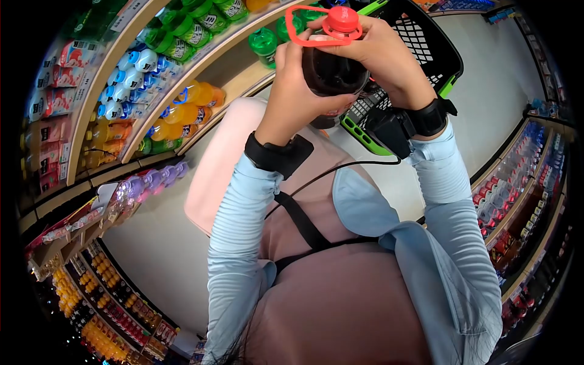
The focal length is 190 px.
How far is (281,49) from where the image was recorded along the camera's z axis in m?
0.190

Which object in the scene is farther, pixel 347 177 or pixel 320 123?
pixel 320 123

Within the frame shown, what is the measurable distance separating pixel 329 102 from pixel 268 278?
0.341 meters

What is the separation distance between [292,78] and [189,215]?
0.553 metres

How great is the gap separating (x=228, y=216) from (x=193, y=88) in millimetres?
553

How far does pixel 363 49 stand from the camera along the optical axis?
0.131m

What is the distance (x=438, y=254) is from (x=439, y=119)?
0.460 feet

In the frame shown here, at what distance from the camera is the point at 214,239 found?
264 millimetres

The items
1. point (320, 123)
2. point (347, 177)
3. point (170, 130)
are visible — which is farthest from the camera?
point (170, 130)

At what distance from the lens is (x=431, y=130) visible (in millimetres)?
154

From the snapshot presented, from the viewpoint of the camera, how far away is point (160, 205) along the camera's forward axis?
3.868 ft

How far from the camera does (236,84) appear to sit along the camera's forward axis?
78.2cm

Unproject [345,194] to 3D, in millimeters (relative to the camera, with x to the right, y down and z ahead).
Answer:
(95, 18, 373)

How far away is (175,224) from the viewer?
4.264ft

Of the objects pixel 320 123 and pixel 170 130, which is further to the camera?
pixel 170 130

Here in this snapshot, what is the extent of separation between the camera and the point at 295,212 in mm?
398

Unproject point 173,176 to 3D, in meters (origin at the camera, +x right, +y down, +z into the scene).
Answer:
(-0.648, -0.045, 0.808)

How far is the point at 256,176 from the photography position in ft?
0.757

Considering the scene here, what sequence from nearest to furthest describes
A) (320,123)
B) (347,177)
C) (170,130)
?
(347,177) → (320,123) → (170,130)

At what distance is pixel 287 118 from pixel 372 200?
0.265 meters

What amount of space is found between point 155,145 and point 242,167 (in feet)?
2.590

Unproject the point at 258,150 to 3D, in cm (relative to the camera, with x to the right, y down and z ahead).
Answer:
(-4.9, -4.2, 21.9)
